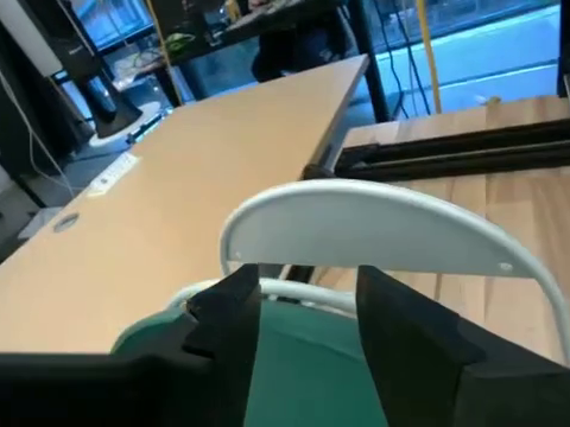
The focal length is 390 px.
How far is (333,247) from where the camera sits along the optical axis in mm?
192

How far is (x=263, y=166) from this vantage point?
2.511 ft

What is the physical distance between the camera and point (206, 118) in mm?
1188

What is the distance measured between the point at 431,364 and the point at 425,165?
513 millimetres

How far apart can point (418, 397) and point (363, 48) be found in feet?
6.94

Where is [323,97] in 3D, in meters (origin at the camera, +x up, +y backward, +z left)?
(0.281, -0.942, -0.092)

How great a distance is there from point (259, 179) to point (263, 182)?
1.8cm

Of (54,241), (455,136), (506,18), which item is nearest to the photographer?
(455,136)

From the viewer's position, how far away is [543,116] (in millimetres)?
544

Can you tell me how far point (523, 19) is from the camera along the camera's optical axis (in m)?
2.59

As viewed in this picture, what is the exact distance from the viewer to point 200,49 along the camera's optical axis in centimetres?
207.2

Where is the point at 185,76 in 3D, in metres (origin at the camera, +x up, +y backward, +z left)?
(1.014, -2.804, 0.736)

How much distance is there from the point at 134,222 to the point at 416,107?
1835 millimetres

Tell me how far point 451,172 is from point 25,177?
3619 millimetres

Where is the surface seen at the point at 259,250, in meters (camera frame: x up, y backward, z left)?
(-0.021, -0.214, 0.015)

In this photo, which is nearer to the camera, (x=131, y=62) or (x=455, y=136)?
(x=455, y=136)

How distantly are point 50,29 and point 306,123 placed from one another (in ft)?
4.58

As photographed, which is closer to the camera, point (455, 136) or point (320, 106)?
point (455, 136)

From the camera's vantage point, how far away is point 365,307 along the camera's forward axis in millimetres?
95

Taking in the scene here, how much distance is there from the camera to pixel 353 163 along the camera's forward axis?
604 mm

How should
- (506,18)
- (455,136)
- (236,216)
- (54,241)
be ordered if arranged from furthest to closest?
(506,18) > (54,241) > (455,136) > (236,216)

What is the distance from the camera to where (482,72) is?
2.25 m

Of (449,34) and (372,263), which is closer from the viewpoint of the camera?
(372,263)
